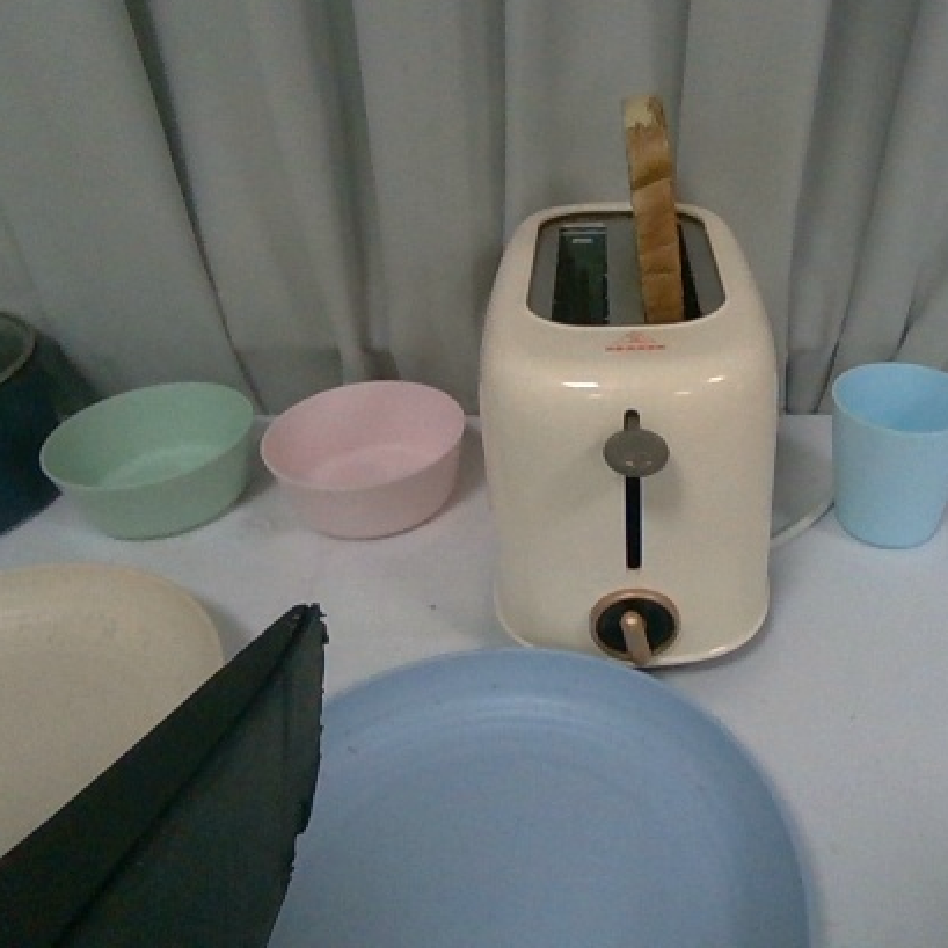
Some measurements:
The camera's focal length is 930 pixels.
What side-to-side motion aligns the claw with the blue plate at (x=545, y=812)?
left: 2.6 cm
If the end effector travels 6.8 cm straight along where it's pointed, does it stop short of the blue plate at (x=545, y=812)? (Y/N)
Y
